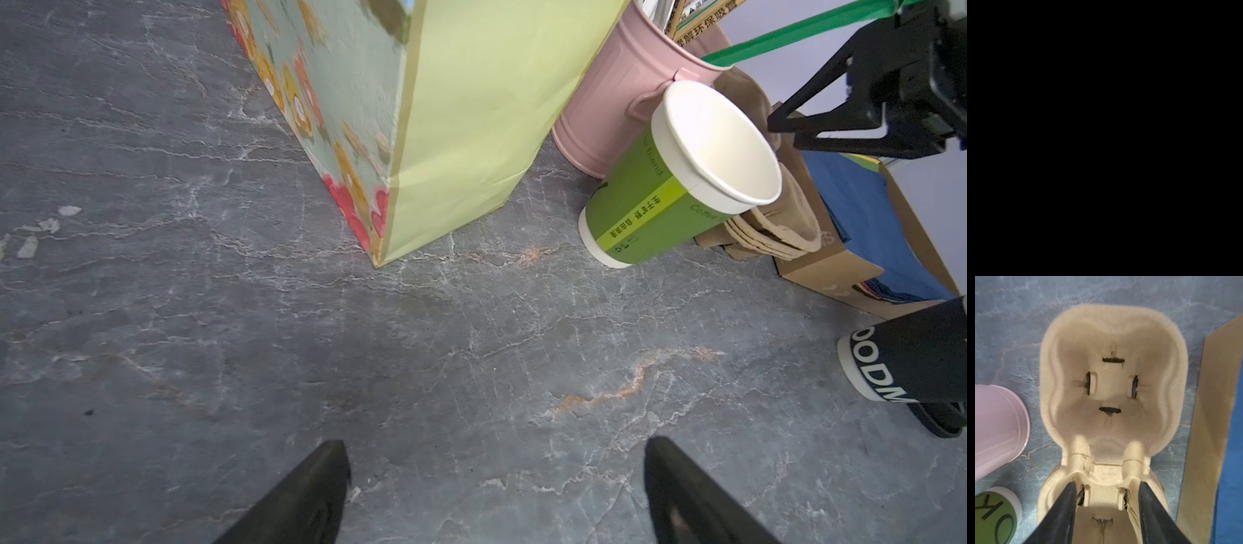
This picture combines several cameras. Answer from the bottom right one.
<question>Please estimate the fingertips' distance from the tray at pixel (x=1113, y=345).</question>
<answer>Approximately 104 millimeters.</answer>
